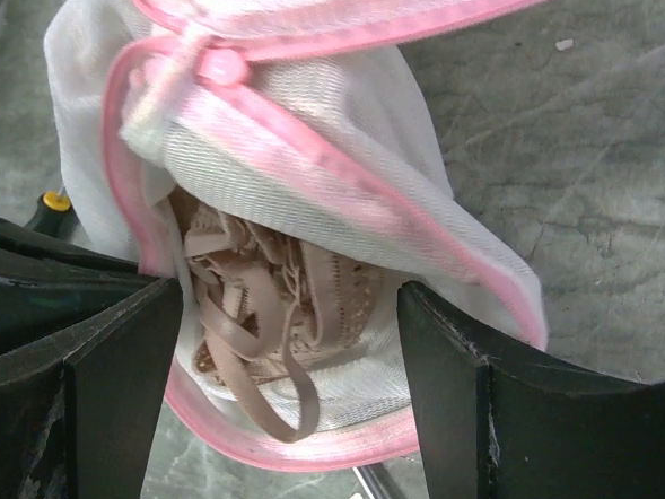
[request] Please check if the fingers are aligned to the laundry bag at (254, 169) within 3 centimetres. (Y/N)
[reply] N
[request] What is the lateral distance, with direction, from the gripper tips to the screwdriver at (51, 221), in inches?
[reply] That's 5.5 inches to the left.
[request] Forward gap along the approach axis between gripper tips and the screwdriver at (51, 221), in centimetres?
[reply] About 9.9 centimetres along the axis.
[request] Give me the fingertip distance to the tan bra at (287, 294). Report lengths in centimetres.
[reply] The tan bra at (287, 294) is 1.1 centimetres away.
